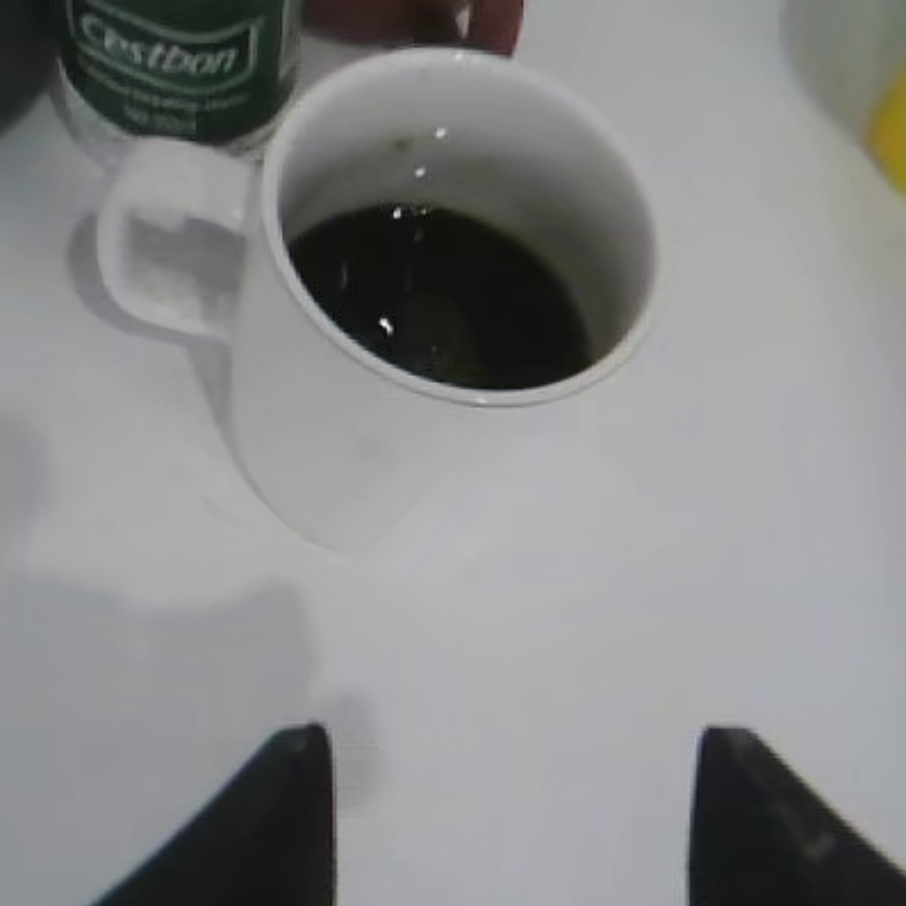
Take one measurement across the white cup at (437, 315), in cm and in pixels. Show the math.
Actual size: about 7.9 cm
Edge pixels: (288, 114), (527, 436)
Size in the image = sqrt((527 - 288)^2 + (436 - 114)^2) = 401 px
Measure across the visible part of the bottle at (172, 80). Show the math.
Actual size: about 5.7 cm
Edge pixels: (60, 80), (294, 80)
Size in the image = 294 - 60 = 234 px
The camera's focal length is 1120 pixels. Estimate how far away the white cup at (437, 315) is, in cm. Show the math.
Depth = focal length * actual size / size in the image = 1120 * 7.9 / 401 = 22.1 cm
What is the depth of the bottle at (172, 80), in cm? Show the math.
Depth = focal length * actual size / size in the image = 1120 * 5.7 / 234 = 27.3 cm
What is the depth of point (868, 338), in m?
0.343
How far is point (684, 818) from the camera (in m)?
0.276
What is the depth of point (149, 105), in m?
0.271
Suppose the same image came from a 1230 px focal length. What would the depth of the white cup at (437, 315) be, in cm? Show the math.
Depth = focal length * actual size / size in the image = 1230 * 7.9 / 401 = 24.2 cm
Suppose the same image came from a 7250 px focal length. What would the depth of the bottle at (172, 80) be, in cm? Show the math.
Depth = focal length * actual size / size in the image = 7250 * 5.7 / 234 = 176.6 cm
